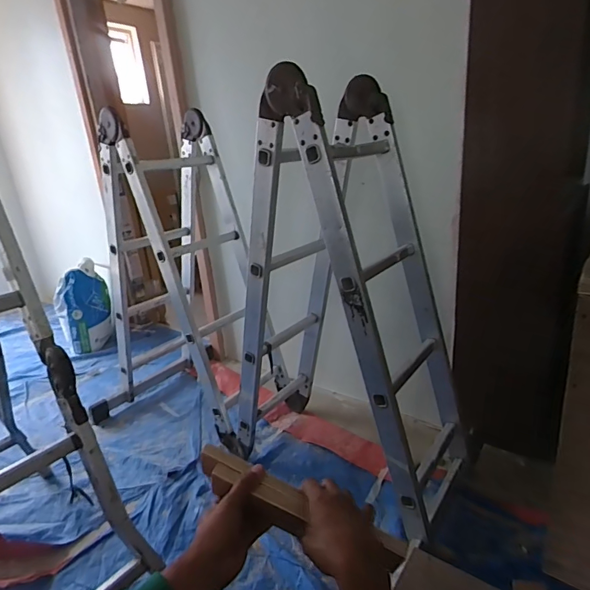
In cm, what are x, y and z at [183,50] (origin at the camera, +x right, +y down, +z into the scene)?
(-47.6, -103.9, 174.4)

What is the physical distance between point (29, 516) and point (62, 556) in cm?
18.8

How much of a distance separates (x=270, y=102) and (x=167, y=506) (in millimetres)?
1141

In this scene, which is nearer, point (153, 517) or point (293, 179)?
point (153, 517)

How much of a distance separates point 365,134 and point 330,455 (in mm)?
990

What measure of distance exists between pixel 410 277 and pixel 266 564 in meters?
0.819

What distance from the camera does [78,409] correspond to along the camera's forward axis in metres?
0.766

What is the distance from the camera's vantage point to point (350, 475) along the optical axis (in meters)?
1.255

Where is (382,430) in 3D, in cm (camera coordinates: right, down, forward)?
(20.1, 31.0, 93.8)

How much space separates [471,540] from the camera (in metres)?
0.967

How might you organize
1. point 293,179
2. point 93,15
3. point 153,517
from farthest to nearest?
point 93,15 → point 293,179 → point 153,517

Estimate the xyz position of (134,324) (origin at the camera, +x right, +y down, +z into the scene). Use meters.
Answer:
(-0.988, 0.182, 2.527)

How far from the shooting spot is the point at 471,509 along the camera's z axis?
43.38 inches

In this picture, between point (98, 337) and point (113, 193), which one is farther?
point (98, 337)

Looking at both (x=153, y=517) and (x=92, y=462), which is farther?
(x=153, y=517)

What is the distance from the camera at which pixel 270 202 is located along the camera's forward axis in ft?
3.127

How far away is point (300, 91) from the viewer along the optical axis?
2.644 ft

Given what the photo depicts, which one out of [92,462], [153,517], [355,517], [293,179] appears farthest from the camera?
[293,179]

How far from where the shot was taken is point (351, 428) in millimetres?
1612

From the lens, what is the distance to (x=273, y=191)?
94.7 centimetres

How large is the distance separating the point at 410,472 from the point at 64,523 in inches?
39.49

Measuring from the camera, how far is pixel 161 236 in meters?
1.270

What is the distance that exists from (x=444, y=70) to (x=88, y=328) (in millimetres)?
2096
